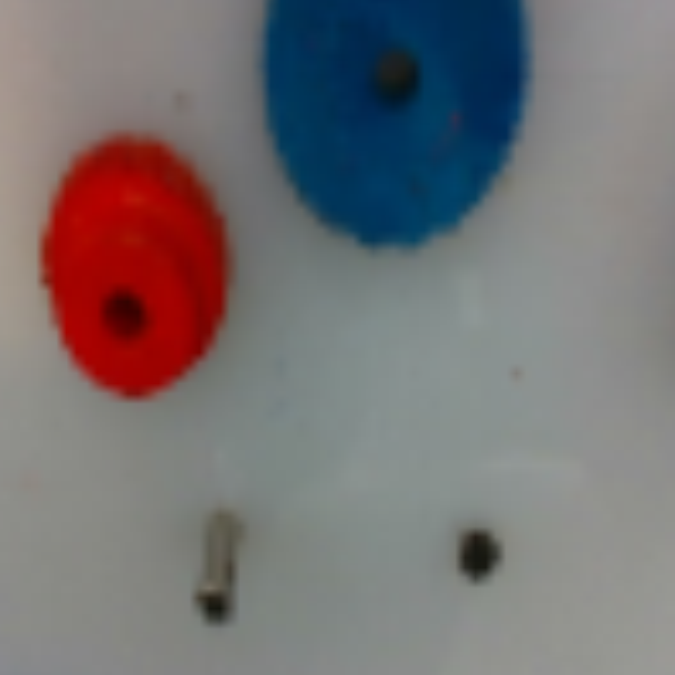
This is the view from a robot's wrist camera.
At which pixel can you see a red gear, and how far away, in millimetres?
Answer: 138,260, 272 mm
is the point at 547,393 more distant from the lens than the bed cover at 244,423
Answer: no bed cover in view
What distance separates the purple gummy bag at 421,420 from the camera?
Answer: not in this picture
